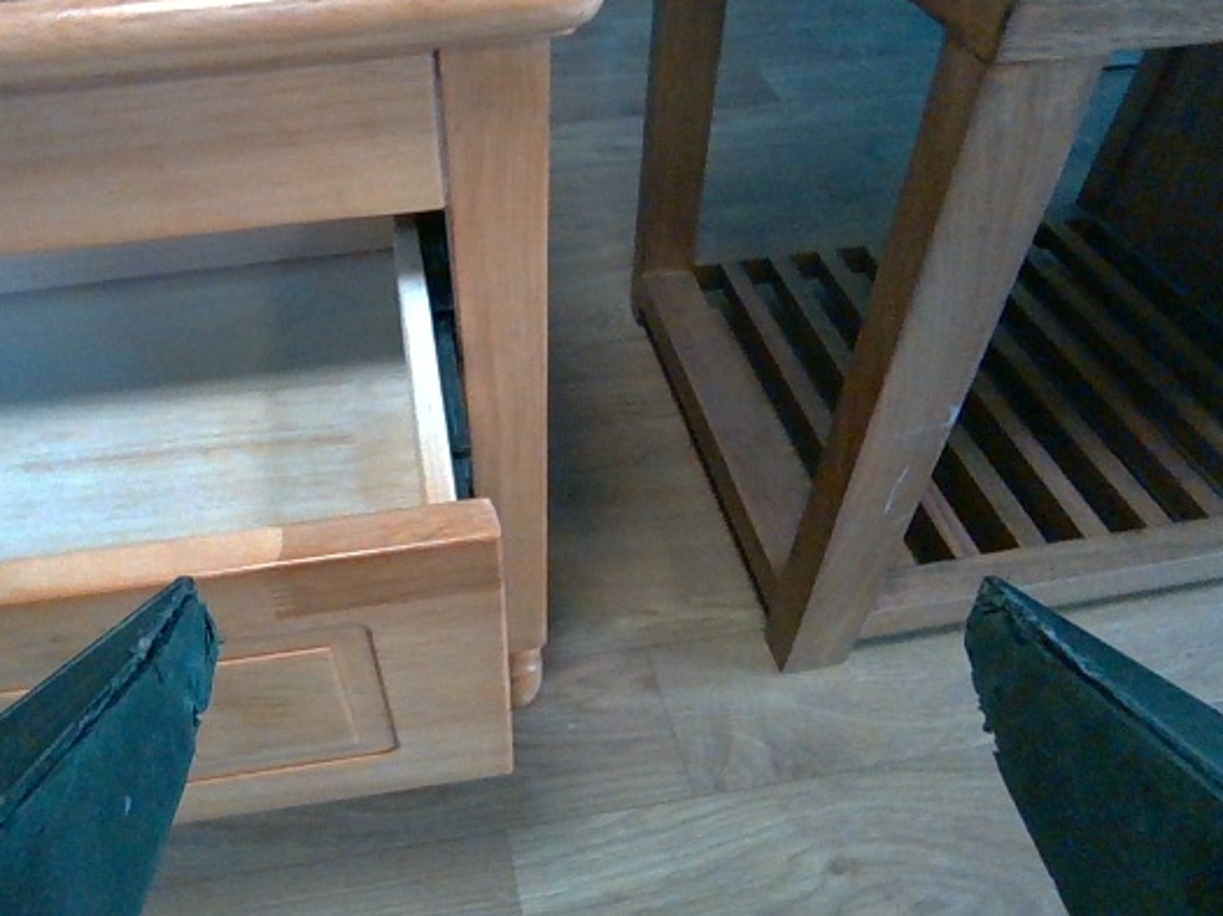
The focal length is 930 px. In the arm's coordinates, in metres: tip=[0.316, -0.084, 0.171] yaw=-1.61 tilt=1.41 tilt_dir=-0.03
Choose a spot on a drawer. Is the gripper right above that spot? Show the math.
Drawer: pixel (334, 618)
Where the gripper would land: below the image
Gap right in the image ≈ -0.059 m
Gap up in the image ≈ 0.091 m
Image right, in the arm's axes = (cos(yaw), sin(yaw)) = (cos(-1.61), sin(-1.61)) = (-0.039, -0.999)
Image up, in the arm's axes = (-sin(yaw), cos(yaw)) = (0.999, -0.039)
Move = gap right · image right + gap up · image up = -0.059 · (-0.039, -0.999) + 0.091 · (0.999, -0.039) = (0.093, 0.055) m
Goal = tip + move = (0.316, -0.084) + (0.093, 0.055) = (0.409, -0.029) m
Distance to move = √(0.093² + 0.055²) = 0.108 m
Lined up (within 0.02 m)? 0.108 ≥ 0.02, so no
